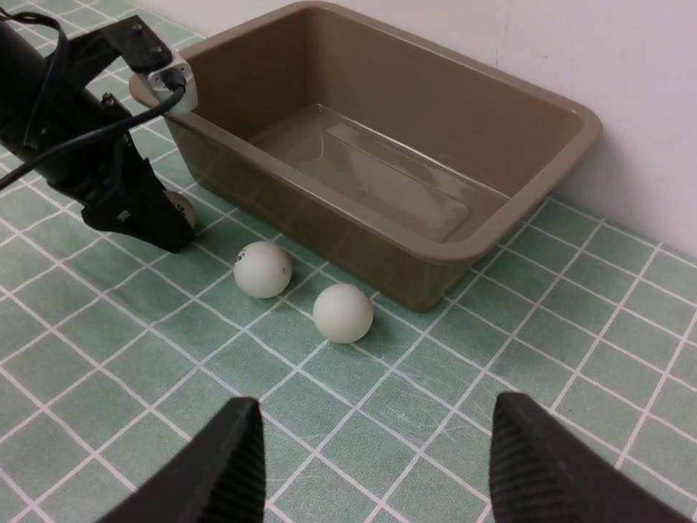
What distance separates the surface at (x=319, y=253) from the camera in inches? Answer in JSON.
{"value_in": 19.8}
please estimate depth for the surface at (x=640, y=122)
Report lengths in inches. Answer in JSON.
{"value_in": 19.8}
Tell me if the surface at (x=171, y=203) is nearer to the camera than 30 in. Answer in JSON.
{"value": true}
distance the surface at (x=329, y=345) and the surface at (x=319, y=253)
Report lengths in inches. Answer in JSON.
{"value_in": 3.4}
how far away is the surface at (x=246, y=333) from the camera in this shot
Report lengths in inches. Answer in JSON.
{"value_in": 17.6}
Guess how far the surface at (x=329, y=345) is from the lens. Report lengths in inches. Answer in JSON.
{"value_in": 17.5}
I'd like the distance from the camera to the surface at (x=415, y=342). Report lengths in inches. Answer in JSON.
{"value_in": 17.7}
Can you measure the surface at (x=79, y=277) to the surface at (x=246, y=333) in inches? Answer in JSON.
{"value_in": 5.2}
